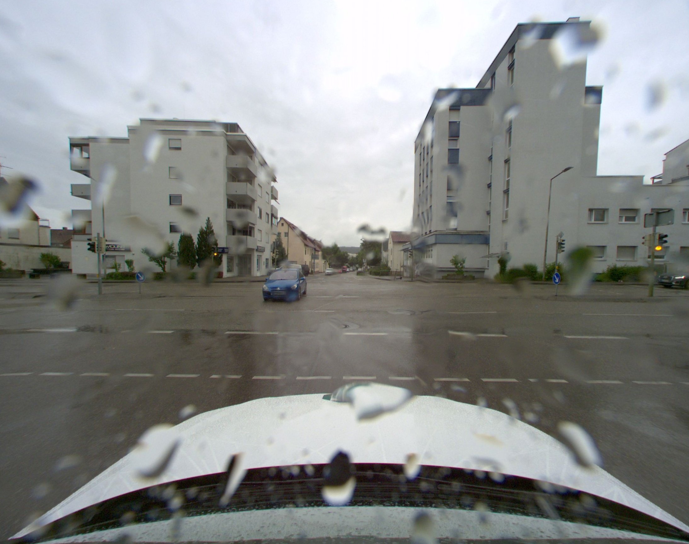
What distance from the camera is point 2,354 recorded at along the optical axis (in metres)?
6.32

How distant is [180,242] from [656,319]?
31.6 meters

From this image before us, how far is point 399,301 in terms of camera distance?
14.2 metres

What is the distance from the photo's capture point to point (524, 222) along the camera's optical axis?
2714cm

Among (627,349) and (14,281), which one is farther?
(14,281)

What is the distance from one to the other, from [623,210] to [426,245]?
707 inches

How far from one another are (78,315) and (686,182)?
48340mm

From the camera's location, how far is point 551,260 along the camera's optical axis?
1068 inches

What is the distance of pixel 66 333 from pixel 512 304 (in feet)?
51.1

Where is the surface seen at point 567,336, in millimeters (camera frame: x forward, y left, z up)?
(7757, -5637, -1614)

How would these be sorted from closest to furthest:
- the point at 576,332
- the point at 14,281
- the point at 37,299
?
the point at 576,332, the point at 37,299, the point at 14,281

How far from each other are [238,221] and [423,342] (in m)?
28.8

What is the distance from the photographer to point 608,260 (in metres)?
27.3

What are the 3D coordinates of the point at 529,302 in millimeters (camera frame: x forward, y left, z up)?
(13659, -8240, -1357)

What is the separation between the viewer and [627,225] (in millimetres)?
27169

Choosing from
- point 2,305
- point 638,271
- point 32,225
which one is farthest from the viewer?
point 32,225

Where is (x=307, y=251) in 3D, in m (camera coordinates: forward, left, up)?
(67.97, 8.19, 4.47)

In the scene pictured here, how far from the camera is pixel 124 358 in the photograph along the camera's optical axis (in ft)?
19.4

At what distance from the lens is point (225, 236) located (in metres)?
31.8

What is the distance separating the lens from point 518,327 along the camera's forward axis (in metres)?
8.69

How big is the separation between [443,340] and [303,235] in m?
59.7

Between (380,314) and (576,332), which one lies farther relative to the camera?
(380,314)

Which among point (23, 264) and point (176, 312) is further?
point (23, 264)
